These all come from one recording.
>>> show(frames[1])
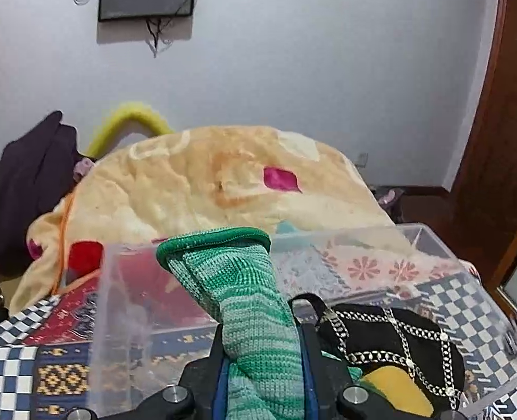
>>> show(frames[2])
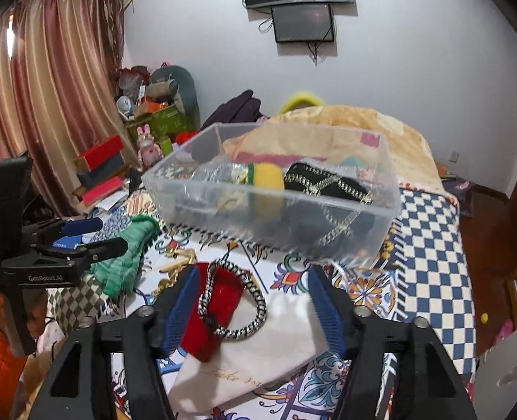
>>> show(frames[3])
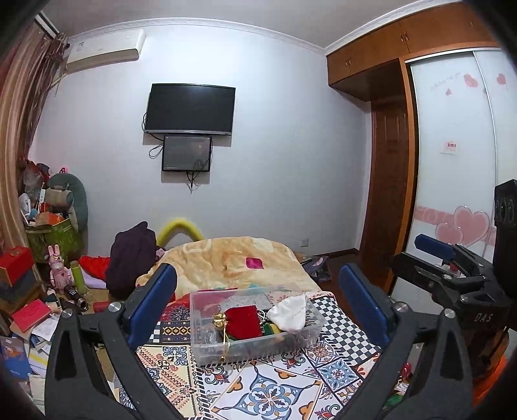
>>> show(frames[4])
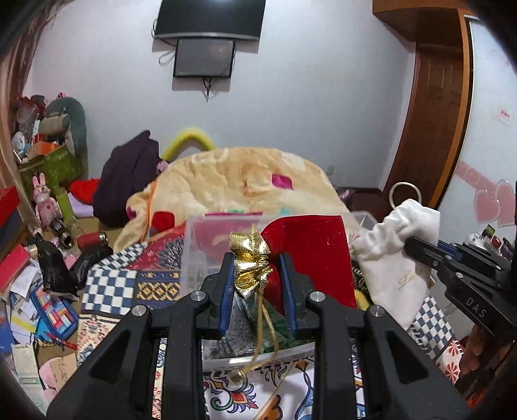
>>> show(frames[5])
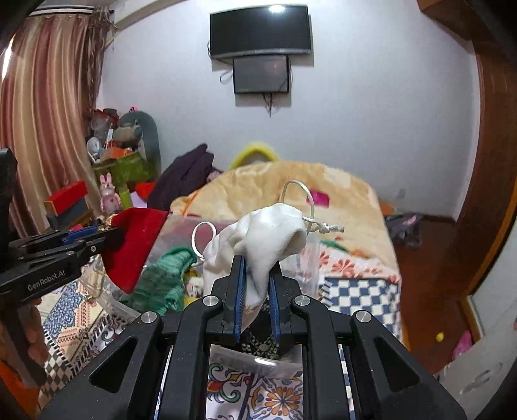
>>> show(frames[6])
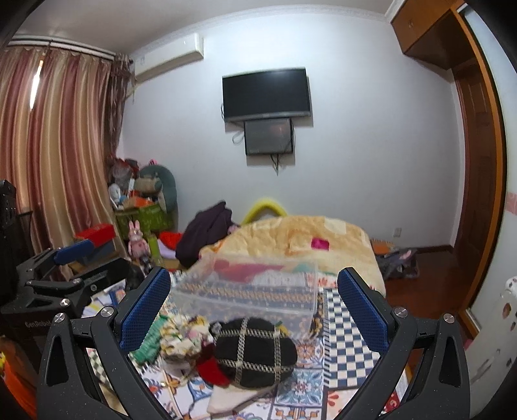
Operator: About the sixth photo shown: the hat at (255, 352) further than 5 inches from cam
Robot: Yes.
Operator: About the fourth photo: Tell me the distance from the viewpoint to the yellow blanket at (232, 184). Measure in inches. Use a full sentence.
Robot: Looking through the camera, the yellow blanket at (232, 184) is about 27.4 inches away.
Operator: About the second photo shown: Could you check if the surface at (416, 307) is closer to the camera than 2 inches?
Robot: No.
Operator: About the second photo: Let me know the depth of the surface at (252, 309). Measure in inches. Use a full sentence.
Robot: By my estimate, the surface at (252, 309) is 5.4 inches from the camera.
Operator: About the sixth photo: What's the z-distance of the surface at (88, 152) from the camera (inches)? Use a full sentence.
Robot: The distance between the lens and the surface at (88, 152) is 52.7 inches.
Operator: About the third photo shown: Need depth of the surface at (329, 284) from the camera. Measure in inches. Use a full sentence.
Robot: The scene depth at the surface at (329, 284) is 68.1 inches.
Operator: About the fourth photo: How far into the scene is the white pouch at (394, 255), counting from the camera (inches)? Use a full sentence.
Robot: The white pouch at (394, 255) appears at a camera distance of 5.8 inches.
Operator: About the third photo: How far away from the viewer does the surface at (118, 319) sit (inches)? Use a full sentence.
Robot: Looking through the camera, the surface at (118, 319) is about 2.3 inches away.
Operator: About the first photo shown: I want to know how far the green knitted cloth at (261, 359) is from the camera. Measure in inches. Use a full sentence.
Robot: The distance between the lens and the green knitted cloth at (261, 359) is 3.4 inches.
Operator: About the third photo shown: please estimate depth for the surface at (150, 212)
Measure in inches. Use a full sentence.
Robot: The estimated depth of the surface at (150, 212) from the camera is 59.3 inches.
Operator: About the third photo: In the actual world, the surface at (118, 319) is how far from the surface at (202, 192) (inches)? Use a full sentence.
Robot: The surface at (202, 192) lies at a distance from the surface at (118, 319) of about 64.6 inches.
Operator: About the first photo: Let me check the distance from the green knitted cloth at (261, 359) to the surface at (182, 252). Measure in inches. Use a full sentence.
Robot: The distance from the green knitted cloth at (261, 359) to the surface at (182, 252) is 2.3 inches.
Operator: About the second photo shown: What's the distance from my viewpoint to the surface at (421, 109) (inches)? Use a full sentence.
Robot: From where the picture was taken, the surface at (421, 109) is about 42.0 inches away.
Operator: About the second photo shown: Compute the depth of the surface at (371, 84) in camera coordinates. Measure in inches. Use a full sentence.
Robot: The scene depth at the surface at (371, 84) is 44.6 inches.
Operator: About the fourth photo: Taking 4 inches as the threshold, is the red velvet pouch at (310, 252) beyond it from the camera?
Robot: Yes.
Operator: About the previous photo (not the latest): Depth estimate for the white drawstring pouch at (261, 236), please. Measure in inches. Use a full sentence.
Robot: The distance between the lens and the white drawstring pouch at (261, 236) is 4.2 inches.
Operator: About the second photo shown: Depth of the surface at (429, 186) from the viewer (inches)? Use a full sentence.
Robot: In camera coordinates, the surface at (429, 186) has a depth of 18.2 inches.
